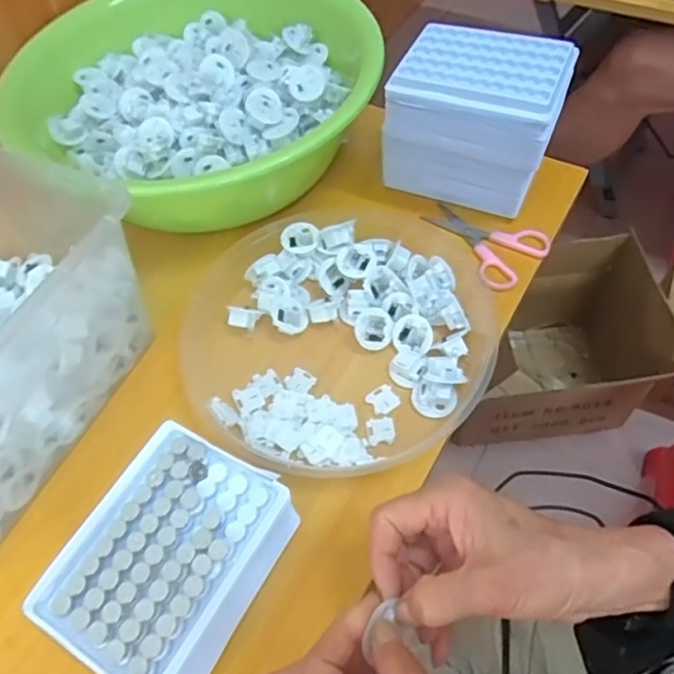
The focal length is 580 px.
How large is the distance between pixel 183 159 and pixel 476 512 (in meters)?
0.37

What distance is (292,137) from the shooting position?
1.657 feet

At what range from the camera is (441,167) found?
0.50 meters

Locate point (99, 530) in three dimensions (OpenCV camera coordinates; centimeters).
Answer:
(-13.9, 11.4, 34.2)

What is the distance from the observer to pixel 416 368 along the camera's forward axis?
44.0 centimetres

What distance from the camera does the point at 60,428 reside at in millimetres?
414

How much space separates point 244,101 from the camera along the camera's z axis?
20.89 inches

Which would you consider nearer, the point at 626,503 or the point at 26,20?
the point at 26,20

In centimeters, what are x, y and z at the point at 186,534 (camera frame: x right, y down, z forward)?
(-8.7, 11.4, 33.5)

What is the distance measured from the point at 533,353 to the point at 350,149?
0.56 meters

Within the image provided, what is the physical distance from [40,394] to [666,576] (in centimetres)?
37.8

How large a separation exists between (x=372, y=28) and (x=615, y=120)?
1.723 ft

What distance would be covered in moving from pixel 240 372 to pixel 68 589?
0.631ft

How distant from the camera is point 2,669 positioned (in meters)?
0.36

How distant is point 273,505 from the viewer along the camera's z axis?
13.58 inches

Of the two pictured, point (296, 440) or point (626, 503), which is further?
point (626, 503)

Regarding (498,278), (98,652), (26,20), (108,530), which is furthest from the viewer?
(26,20)

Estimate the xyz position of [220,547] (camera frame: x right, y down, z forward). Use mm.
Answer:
(-66, 119, 331)

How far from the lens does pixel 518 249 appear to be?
0.51 metres

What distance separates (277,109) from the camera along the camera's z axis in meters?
0.52

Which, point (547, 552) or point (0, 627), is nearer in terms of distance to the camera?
point (547, 552)

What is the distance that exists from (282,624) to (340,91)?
17.50 inches

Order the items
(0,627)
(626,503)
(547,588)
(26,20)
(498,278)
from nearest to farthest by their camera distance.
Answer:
1. (547,588)
2. (0,627)
3. (498,278)
4. (26,20)
5. (626,503)
